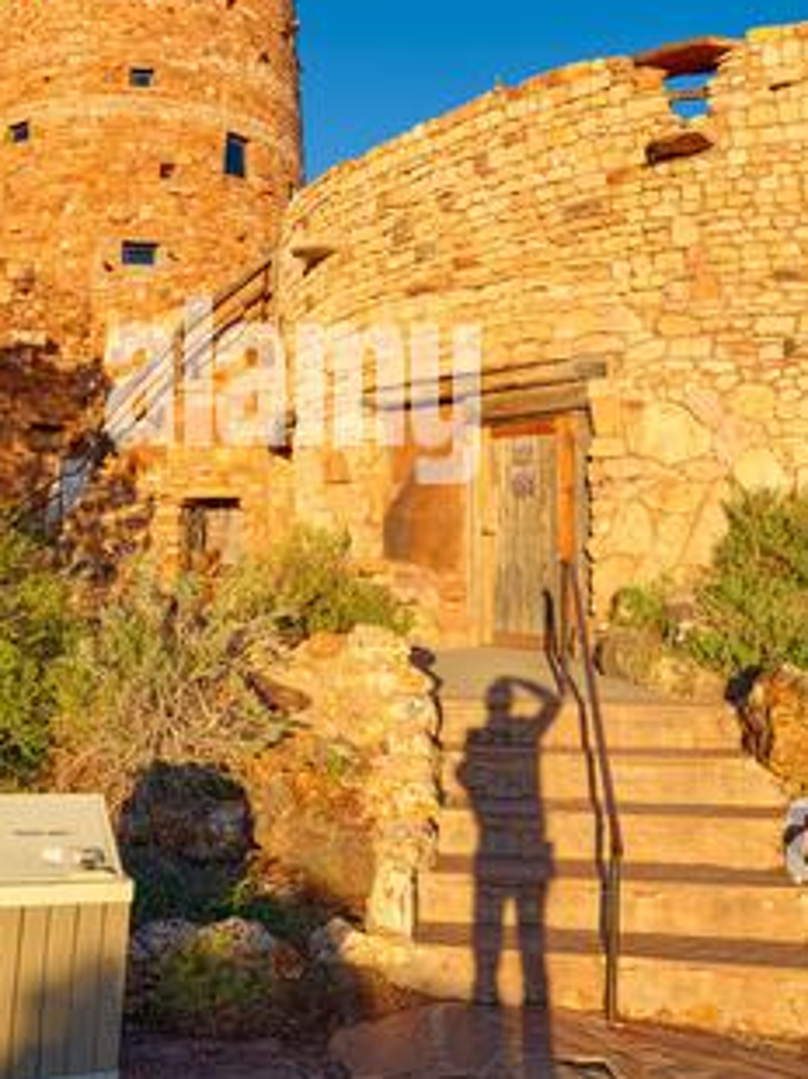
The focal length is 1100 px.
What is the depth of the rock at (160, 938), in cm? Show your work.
Edges: (130, 954), (197, 925)
Real size ≈ 33.7 cm
Apparent size = √((197 - 130)² + (954 - 925)²) = 73 px
Depth = focal length × real size / apparent size = 1100 × 33.7 / 73 = 507.8 cm
